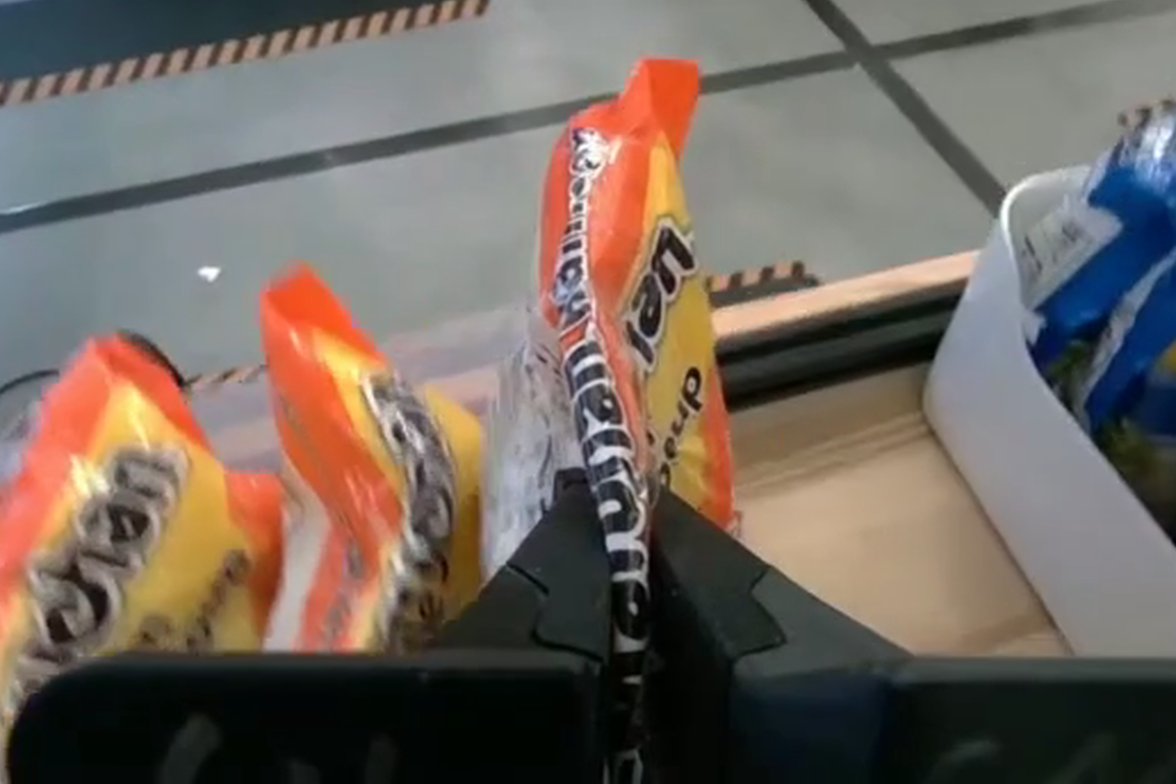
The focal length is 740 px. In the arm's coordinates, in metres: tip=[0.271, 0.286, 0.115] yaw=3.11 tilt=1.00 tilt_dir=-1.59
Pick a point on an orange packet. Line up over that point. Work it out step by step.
Orange packet: pixel (625, 306)
Where the gripper would land: (624, 509)
Error right in the picture ≈ 0.001 m
Error up in the picture ≈ 0.025 m
Picture right, in the arm's axes = (cos(yaw), sin(yaw)) = (cos(3.11), sin(3.11)) = (-1.000, 0.032)
Picture up, in the arm's axes = (-sin(yaw), cos(yaw)) = (-0.032, -1.000)
Move = error right · picture right + error up · picture up = 0.001 · (-1.000, 0.032) + 0.025 · (-0.032, -1.000) = (-0.002, -0.025) m
Target = tip + move = (0.271, 0.286) + (-0.002, -0.025) = (0.269, 0.261) m
Distance to move = √((-0.002)² + (-0.025)²) = 0.025 m
Lined up before moving (within 0.02 m)? 0.025 ≥ 0.02, so no
